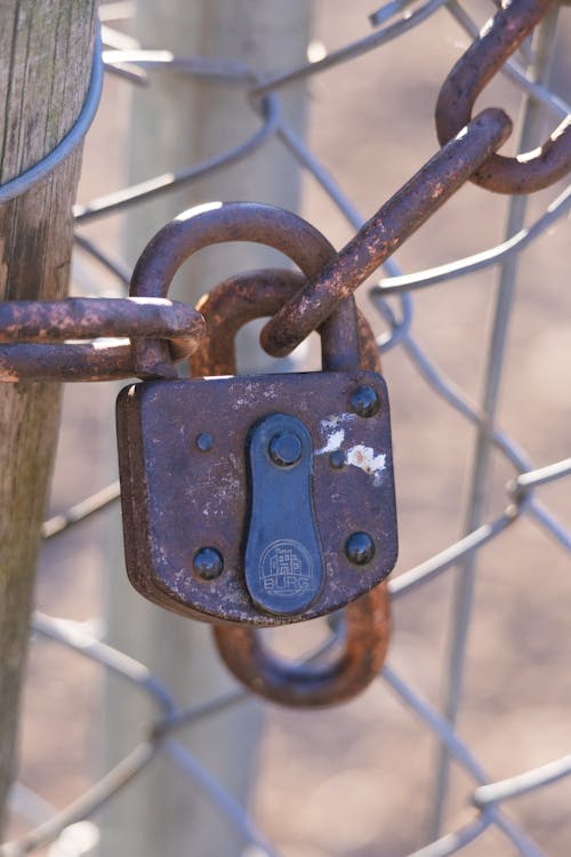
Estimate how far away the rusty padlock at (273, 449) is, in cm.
45.1
